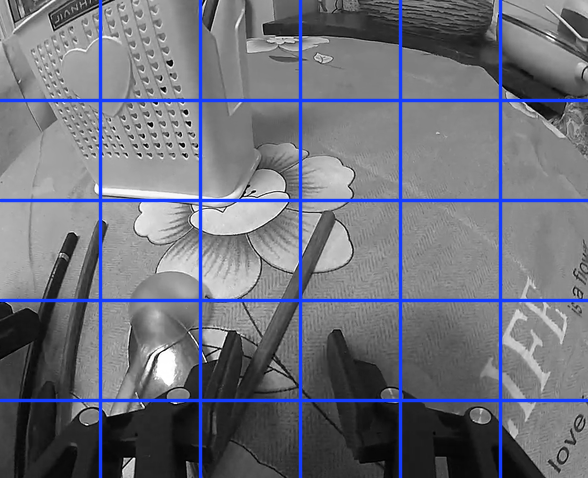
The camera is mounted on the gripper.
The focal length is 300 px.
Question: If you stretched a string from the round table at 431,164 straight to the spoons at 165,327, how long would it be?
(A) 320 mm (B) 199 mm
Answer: (B)

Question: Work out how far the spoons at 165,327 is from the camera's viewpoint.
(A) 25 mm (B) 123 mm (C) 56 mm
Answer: (B)

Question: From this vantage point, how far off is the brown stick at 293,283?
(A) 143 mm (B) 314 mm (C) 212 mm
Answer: (A)

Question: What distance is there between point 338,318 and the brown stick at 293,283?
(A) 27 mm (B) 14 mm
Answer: (A)

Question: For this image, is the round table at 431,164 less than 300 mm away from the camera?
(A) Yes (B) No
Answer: (A)

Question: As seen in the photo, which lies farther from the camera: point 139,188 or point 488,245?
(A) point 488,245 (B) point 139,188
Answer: (B)

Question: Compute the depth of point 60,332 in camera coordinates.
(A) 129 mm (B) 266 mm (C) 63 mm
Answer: (A)

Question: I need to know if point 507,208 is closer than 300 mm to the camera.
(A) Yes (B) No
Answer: (A)

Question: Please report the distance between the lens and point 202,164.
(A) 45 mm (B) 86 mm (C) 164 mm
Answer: (C)

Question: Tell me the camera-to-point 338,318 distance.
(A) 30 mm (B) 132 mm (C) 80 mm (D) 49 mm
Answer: (B)

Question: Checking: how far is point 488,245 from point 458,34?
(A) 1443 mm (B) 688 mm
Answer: (B)

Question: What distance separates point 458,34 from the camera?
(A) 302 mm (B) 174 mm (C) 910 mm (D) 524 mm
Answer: (D)

